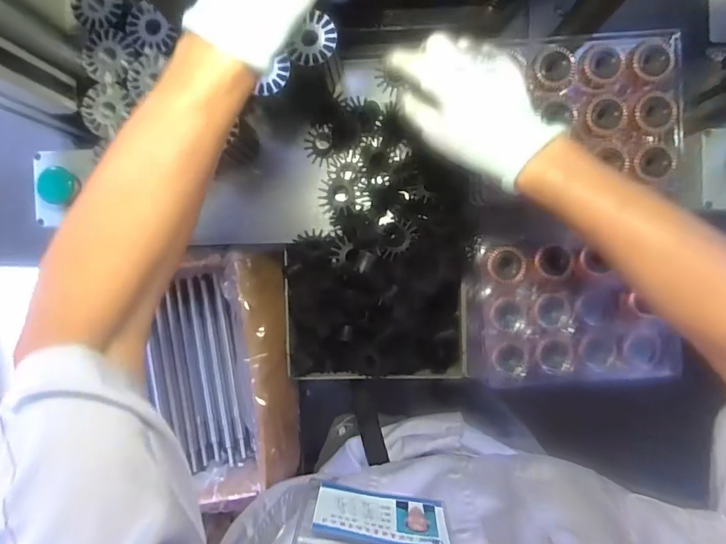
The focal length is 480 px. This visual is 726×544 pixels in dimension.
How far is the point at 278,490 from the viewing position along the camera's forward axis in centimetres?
40.8

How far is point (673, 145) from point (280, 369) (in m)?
0.476

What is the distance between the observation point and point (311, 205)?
55.0 cm

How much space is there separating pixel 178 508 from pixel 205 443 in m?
0.383

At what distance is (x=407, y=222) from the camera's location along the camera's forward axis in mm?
520

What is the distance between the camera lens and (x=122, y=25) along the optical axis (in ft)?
1.577

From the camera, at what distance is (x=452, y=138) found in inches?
15.35

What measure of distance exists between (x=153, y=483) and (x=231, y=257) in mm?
330

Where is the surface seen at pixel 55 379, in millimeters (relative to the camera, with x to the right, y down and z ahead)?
(-169, 59, 266)

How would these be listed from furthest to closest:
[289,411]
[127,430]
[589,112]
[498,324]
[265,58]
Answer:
[289,411] > [498,324] > [589,112] > [265,58] > [127,430]

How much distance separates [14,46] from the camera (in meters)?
0.406

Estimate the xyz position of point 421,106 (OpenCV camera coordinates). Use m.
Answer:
(0.049, -0.140, 0.408)

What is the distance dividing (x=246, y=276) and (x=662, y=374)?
0.454 metres

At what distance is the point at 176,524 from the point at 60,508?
0.064 m

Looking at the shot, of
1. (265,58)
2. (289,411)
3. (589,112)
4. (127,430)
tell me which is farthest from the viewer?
(289,411)

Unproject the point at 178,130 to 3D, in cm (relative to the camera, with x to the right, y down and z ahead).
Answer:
(-10.7, -8.2, 27.9)

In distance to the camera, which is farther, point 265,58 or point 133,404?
point 265,58

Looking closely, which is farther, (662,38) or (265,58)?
(662,38)

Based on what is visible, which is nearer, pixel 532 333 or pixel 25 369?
pixel 25 369

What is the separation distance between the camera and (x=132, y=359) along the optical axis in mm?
301

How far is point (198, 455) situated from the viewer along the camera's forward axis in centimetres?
62.3

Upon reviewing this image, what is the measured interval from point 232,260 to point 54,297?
28.8cm

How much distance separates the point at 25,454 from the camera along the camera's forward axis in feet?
0.772
